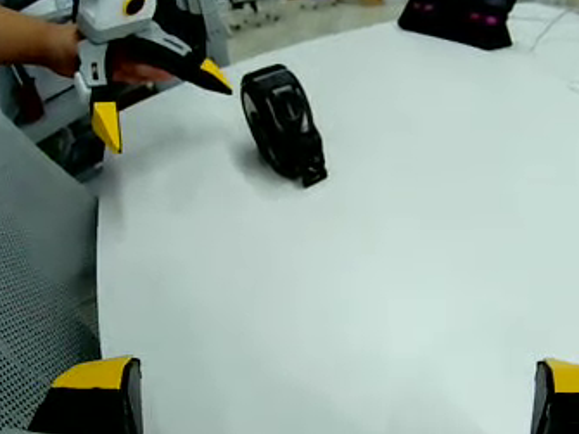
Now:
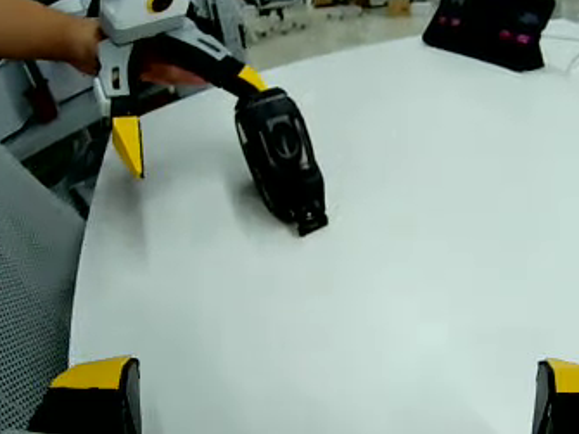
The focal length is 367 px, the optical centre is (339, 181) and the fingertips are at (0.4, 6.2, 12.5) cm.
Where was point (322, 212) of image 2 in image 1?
[322, 166]
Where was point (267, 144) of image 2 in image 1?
[273, 109]
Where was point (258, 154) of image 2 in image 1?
[265, 119]
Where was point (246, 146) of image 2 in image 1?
[252, 114]
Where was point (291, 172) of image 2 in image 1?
[293, 134]
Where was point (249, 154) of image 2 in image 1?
[255, 121]
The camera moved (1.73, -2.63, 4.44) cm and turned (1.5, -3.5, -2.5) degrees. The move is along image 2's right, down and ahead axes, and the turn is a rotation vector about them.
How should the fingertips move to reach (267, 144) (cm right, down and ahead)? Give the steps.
Same point in image 1: (273, 109)
Lens distortion: small
Without the rotation = (273, 109) rotated by (-1.5, 3.5, 2.5) degrees = (299, 117)
Parallax in x = 299 - 267 = 32 px
Pixels from centre = 299 - 339 = -40 px
Depth = (focal length * move right - pixels from centre * move ahead) / parallax = (367 * 1.73 - (-40) * 4.44) / 32 = (634.91 - (-177.6)) / 32 = 812.51 / 32 = 25.4 cm
Right of the camera = (x - centre x) * depth / focal length = (267 - 339) * 25.4 / 367 = -5.0 cm
Down from the camera = (y - centre y) * depth / focal length = (144 - 181) * 25.4 / 367 = -2.6 cm
From the fingertips = (right, down, depth) - fingertips = (-5.0, -2.6, 25.4) - (0.4, 6.2, 12.5) = (-5.4, -8.8, 12.9) cm
Between the fingers? no
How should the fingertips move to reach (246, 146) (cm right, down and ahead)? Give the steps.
Same point in image 1: (252, 114)
Lens distortion: small
Without the rotation = (252, 114) rotated by (-1.5, 3.5, 2.5) degrees = (278, 121)
Parallax in x = 278 - 246 = 32 px
Pixels from centre = 278 - 339 = -61 px
Depth = (focal length * move right - pixels from centre * move ahead) / parallax = (367 * 1.73 - (-61) * 4.44) / 32 = (634.91 - (-270.84)) / 32 = 905.75 / 32 = 28.3 cm
Right of the camera ≈ -7.4 cm
Down from the camera ≈ -2.8 cm
From the fingertips = (right, down, depth) - fingertips = (-7.4, -2.8, 28.3) - (0.4, 6.2, 12.5) = (-7.8, -9.0, 15.8) cm
Between the fingers? no
